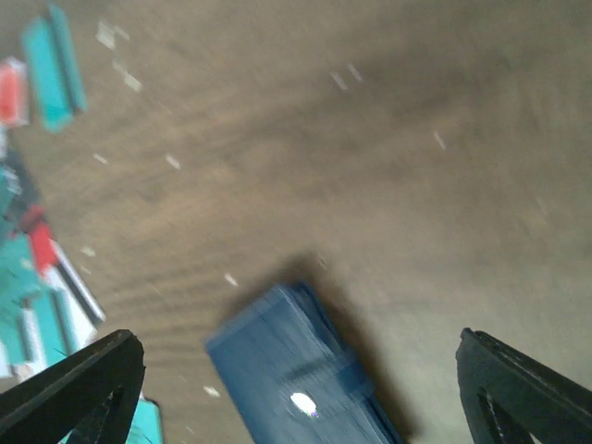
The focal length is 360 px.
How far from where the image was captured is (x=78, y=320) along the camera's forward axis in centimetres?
29.8

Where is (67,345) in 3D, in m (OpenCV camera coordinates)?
(-0.194, 0.106, 0.307)

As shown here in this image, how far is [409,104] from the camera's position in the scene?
16.4 cm

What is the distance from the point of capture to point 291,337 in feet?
0.58

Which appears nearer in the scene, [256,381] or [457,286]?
[457,286]

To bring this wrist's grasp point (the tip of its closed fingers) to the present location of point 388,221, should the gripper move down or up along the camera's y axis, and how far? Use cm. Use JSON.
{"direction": "up", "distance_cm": 3.5}

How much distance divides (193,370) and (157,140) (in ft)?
0.51

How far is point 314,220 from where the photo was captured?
0.19 meters

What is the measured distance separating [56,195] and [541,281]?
1.120ft

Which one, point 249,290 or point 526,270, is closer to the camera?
point 526,270

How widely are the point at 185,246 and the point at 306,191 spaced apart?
0.10m

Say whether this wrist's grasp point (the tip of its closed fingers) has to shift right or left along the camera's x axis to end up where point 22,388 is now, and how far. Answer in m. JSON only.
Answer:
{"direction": "left", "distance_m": 0.049}

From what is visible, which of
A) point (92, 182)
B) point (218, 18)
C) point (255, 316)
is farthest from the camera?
point (92, 182)

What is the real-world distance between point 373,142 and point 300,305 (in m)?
0.09

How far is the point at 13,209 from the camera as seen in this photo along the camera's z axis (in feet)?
1.09

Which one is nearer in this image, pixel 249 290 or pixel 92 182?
pixel 249 290

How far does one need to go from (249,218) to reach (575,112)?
158 mm

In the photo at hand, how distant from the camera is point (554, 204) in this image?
0.464 ft

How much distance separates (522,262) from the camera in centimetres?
14.8

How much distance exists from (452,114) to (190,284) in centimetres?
18.2

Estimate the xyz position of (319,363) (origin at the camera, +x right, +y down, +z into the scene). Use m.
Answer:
(0.012, 0.067, 0.171)

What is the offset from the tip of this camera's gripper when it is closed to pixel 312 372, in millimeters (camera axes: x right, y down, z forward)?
(7, 38, 77)

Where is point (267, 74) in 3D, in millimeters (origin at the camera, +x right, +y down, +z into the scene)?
(-14, -81, 197)

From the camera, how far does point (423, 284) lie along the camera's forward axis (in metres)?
0.17

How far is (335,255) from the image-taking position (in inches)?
7.37

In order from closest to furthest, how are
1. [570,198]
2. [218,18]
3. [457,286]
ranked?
[570,198] < [457,286] < [218,18]

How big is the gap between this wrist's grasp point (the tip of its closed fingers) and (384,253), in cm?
9.2
